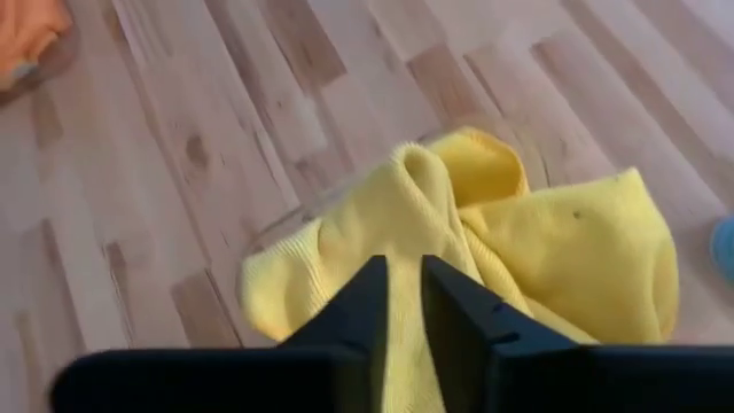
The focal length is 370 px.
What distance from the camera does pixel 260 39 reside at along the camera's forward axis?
347 mm

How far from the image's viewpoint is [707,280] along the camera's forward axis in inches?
9.79

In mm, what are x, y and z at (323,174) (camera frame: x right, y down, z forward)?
(-41, -27, 310)

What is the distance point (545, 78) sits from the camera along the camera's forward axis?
294 millimetres

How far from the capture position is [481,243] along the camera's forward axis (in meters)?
0.175

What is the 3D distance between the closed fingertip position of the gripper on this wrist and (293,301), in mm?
84

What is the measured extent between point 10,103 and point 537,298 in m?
0.521

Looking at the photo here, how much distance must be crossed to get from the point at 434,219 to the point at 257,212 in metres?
0.198

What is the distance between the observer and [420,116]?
306 mm

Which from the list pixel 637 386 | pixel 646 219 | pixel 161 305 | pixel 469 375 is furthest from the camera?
pixel 161 305

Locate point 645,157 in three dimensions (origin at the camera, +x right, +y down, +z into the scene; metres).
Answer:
(0.200, -0.036, 0.270)

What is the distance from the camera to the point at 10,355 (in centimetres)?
32.6

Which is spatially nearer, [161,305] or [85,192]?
[161,305]

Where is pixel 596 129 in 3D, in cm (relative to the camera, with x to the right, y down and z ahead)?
(17.0, -5.9, 28.0)

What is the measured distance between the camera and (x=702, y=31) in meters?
0.281

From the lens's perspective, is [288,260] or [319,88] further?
[319,88]

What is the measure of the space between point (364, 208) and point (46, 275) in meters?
0.345

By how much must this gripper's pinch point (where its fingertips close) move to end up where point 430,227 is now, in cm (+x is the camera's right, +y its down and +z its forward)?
(1.4, -1.0, 4.8)

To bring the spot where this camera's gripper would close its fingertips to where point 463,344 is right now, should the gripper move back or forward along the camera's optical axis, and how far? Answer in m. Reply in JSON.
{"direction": "back", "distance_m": 0.039}

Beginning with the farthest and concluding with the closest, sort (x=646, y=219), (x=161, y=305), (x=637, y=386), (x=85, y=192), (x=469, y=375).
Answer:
(x=85, y=192) > (x=161, y=305) > (x=646, y=219) > (x=469, y=375) > (x=637, y=386)

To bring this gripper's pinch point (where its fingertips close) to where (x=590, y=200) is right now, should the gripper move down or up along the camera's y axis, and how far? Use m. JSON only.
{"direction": "up", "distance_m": 0.021}

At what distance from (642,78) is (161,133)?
0.411m

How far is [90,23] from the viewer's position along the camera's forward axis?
38.6 cm

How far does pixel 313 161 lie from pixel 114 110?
8.48 inches

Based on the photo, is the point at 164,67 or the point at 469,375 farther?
the point at 164,67

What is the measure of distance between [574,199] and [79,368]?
0.579ft

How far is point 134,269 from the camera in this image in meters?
0.322
